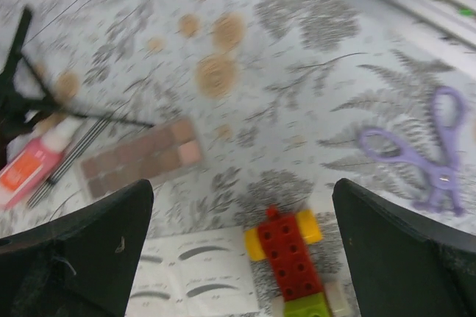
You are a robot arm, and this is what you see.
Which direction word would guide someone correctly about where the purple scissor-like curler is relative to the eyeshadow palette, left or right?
right
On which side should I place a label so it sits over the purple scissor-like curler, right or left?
right
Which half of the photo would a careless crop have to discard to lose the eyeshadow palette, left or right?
left
